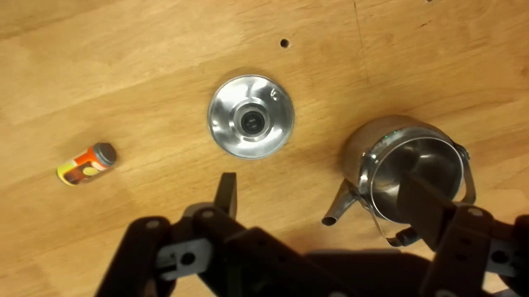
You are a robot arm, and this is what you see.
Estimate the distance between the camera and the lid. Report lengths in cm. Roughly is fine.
About 33cm
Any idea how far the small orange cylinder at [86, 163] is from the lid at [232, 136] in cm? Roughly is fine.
About 15cm
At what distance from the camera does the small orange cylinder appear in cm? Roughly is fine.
About 32cm
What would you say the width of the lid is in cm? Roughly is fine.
About 10cm
